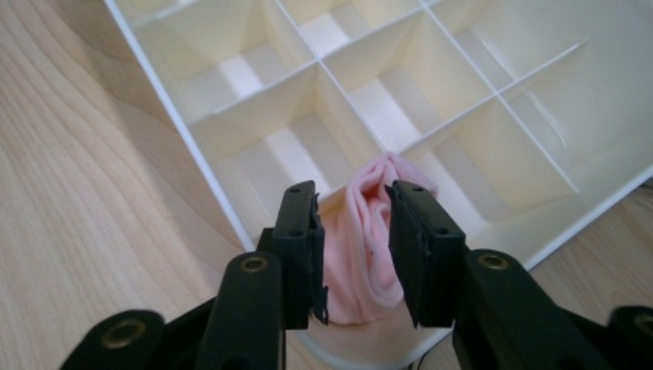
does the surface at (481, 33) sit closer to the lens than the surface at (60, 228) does no
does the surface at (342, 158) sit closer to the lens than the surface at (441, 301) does no
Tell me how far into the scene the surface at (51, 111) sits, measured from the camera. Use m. roughly 0.194 metres
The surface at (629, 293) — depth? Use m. roughly 0.184 metres
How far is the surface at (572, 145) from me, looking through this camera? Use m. roughly 0.200 metres
